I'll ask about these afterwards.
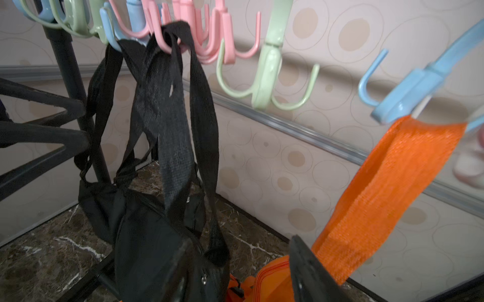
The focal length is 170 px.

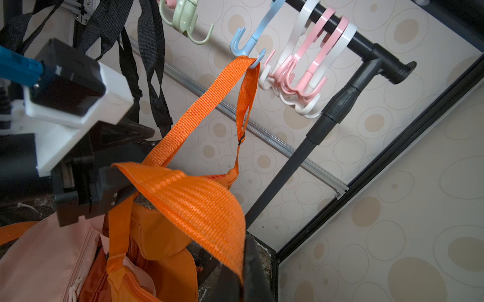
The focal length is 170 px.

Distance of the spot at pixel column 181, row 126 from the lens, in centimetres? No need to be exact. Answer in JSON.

{"answer_cm": 23}

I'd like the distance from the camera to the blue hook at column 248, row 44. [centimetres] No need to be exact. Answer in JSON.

{"answer_cm": 26}

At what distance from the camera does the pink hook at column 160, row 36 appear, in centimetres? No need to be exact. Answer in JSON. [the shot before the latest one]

{"answer_cm": 13}

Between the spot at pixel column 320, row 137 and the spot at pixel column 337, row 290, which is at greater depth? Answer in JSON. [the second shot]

{"answer": "spot at pixel column 337, row 290"}

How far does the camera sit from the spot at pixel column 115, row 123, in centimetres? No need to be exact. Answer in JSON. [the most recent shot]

{"answer_cm": 13}

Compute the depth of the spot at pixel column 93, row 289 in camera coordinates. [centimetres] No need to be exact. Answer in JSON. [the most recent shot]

{"answer_cm": 37}

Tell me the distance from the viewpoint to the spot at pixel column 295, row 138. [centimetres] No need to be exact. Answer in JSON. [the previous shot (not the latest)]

{"answer_cm": 54}

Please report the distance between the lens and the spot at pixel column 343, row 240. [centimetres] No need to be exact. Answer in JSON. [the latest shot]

{"answer_cm": 58}

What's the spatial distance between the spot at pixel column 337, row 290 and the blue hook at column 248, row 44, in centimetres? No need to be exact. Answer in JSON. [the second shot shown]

{"answer_cm": 65}

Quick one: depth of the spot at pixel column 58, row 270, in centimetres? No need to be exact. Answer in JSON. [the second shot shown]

{"answer_cm": 37}

